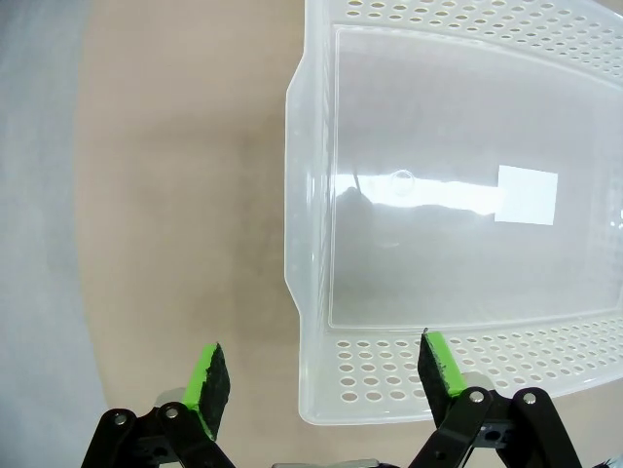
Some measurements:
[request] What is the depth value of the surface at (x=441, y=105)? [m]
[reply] 0.198 m
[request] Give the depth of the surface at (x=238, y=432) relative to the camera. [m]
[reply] 0.226 m
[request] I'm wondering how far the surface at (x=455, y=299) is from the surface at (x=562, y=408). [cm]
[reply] 20.7 cm
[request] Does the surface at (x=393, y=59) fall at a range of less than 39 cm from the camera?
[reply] Yes
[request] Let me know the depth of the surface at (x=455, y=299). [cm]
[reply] 22.1 cm
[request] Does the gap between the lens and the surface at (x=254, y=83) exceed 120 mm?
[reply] Yes
